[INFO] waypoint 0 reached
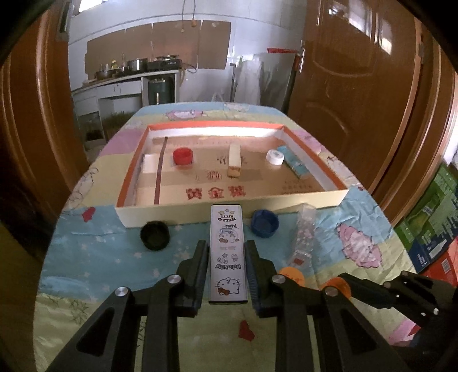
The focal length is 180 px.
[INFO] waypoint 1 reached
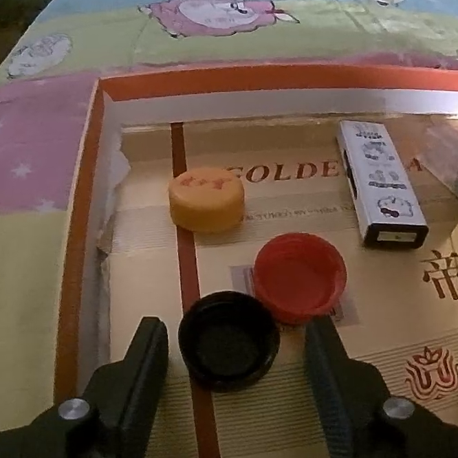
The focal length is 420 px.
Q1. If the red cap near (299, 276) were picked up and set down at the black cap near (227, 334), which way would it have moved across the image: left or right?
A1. left

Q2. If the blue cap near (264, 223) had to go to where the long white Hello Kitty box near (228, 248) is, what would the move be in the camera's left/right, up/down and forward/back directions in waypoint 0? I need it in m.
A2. 0.040 m to the left; 0.008 m down; 0.070 m back

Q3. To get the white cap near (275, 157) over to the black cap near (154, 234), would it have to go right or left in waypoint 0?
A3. left

